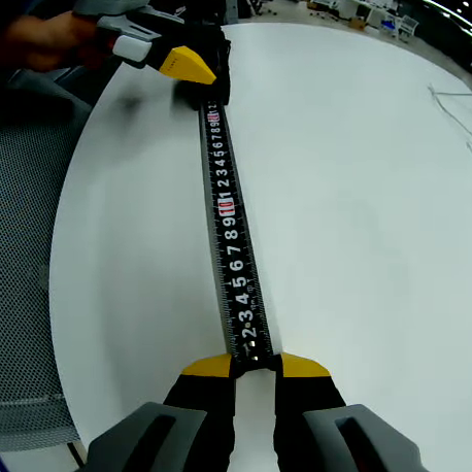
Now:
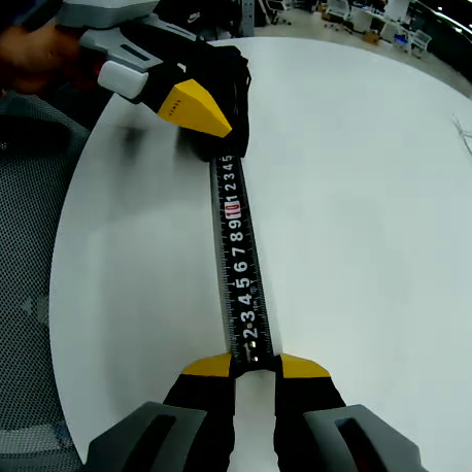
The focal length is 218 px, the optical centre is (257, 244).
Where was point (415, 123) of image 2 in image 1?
[381, 81]
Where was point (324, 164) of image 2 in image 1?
[293, 107]
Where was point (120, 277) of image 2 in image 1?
[119, 203]
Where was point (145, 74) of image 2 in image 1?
[150, 43]
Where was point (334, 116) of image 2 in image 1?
[303, 76]
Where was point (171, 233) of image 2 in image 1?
[166, 162]
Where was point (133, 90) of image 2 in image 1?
[140, 55]
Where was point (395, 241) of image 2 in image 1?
[361, 160]
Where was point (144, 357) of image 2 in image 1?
[136, 268]
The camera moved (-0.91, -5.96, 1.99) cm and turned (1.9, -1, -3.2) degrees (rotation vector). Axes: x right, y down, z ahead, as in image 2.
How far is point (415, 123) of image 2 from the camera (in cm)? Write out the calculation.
Same point in image 1: (381, 81)
Lens distortion: too large to triangulate
Depth by eye ≈ 18.8 cm
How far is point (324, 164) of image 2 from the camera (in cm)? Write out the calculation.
Same point in image 1: (293, 107)
Lens distortion: too large to triangulate
Depth by eye ≈ 16.3 cm
